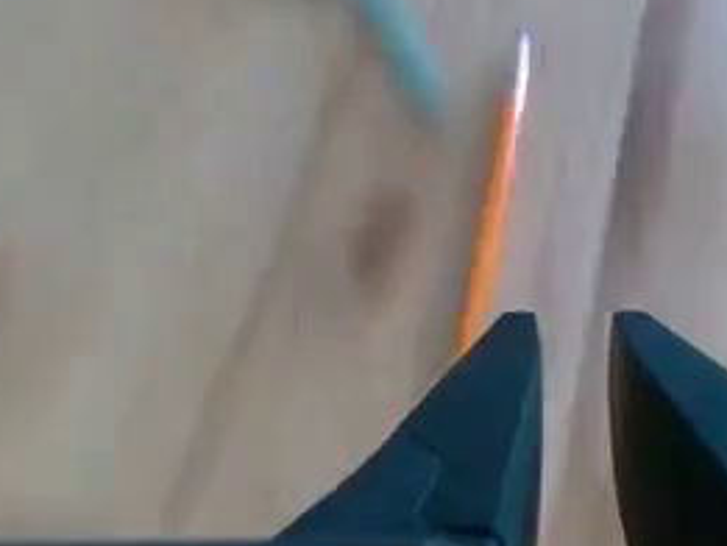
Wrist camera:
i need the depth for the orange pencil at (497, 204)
about 27.3 cm
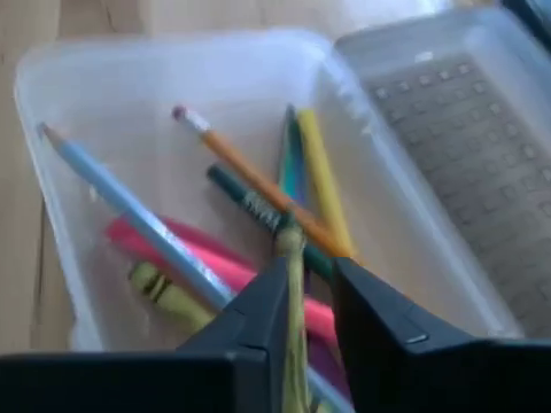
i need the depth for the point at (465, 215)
about 20.1 cm
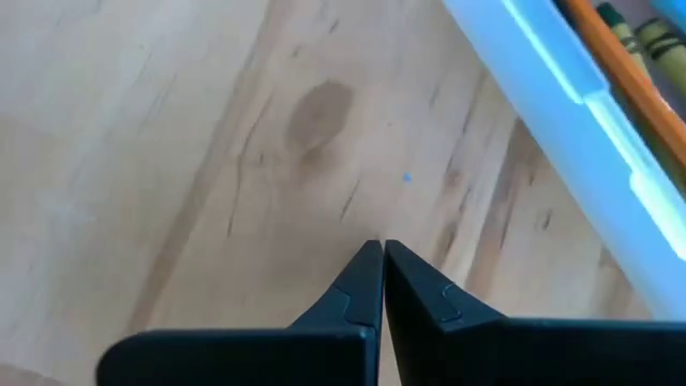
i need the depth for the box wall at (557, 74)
about 10.7 cm
